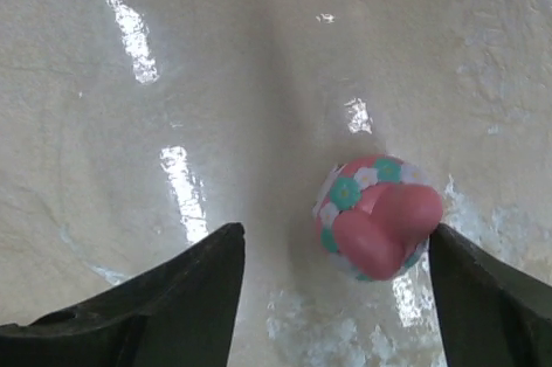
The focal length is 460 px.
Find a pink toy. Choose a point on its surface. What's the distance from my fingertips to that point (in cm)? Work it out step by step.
Where the fingertips would meet: pixel (334, 230), depth ≈ 14.9 cm
Pink toy: pixel (378, 212), depth ≈ 14.0 cm
Forward = object depth - fingertip depth = 14.0 - 14.9 = -0.9 cm
Right of the fingertips ≈ 1.3 cm
Down from the fingertips ≈ -0.7 cm
Total distance = √(forward² + right² + down²) = √((-0.9)² + 1.3² + (-0.7)²) = 1.7 cm
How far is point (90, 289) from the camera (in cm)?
19.7
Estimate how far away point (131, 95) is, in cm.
18.7
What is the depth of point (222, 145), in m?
0.193
